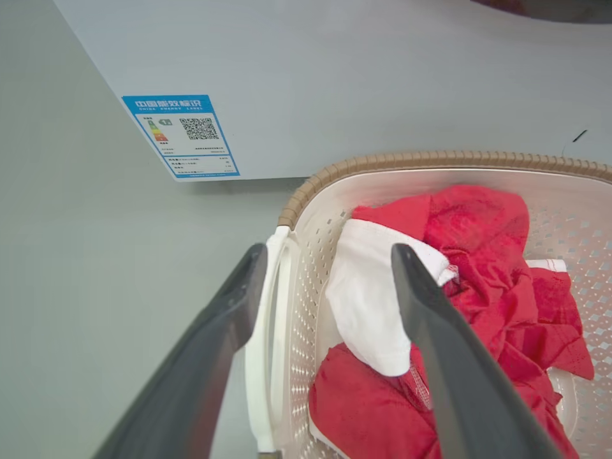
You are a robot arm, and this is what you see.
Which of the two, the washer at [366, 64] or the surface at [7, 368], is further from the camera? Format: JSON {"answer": "surface at [7, 368]"}
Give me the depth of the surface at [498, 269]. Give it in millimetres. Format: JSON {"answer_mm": 214}
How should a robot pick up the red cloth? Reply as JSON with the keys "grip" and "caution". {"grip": "pinch a raised fold of the fabric and lift slowly", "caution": "avoid catching the container's rim or dragging other items along"}
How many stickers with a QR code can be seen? There is one sticker with a QR code.
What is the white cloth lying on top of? The red cloth
